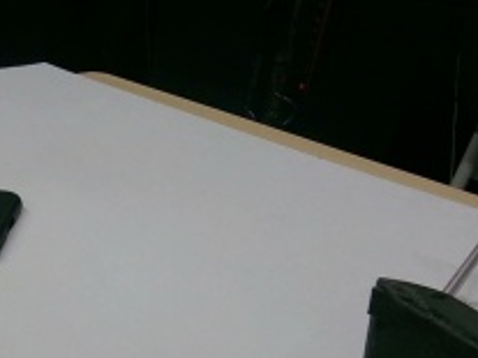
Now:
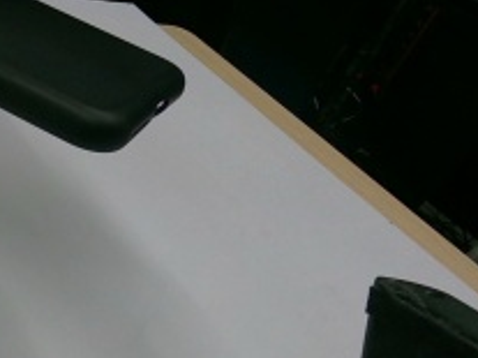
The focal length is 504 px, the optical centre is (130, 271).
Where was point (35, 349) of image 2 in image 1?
[9, 321]
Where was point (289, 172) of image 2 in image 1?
[215, 145]
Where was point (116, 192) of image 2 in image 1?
[59, 196]
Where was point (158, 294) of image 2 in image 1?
[113, 257]
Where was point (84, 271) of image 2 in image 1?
[41, 256]
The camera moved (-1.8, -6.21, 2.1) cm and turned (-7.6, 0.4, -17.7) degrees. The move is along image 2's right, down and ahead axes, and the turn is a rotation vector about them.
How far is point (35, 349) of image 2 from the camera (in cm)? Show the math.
Match in image 1: (9, 321)
Lens distortion: small
Corrected for the turn = (9, 321) rotated by (7.6, -0.4, 17.7) degrees = (6, 215)
Disparity in y = 215 - 349 = -134 px
Pixels from centre = 215 - 271 = -56 px
Depth = (focal length · move down - pixels from centre · move ahead) / disparity = (504 · (-6.21) - (-56) · 2.1) / (-134) = (-3129.84 - (-117.6)) / (-134) = -3012.24 / (-134) = 22.5 cm
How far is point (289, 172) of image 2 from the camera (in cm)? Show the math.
Match in image 1: (215, 145)
Lens distortion: small
Corrected for the turn = (215, 145) rotated by (7.6, -0.4, 17.7) degrees = (261, 106)
Disparity in y = 106 - 172 = -66 px
Pixels from centre = 106 - 271 = -165 px
Depth = (focal length · move down - pixels from centre · move ahead) / disparity = (504 · (-6.21) - (-165) · 2.1) / (-66) = (-3129.84 - (-346.5)) / (-66) = -2783.34 / (-66) = 42.2 cm
